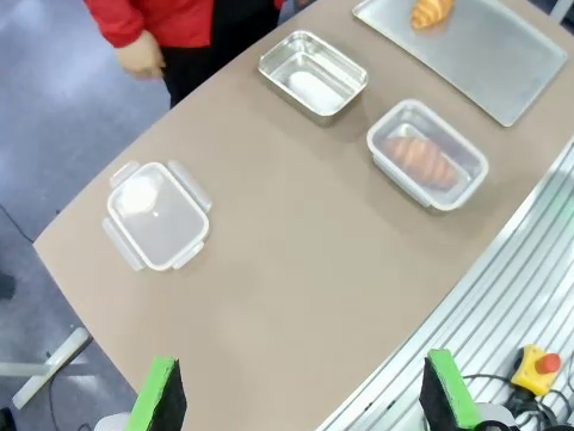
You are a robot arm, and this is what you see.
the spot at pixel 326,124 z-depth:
77.1 centimeters
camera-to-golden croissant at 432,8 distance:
80.9 centimeters
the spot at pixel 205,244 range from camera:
71.8 centimeters
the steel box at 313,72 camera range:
81.6 centimeters
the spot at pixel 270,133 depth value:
77.8 centimeters
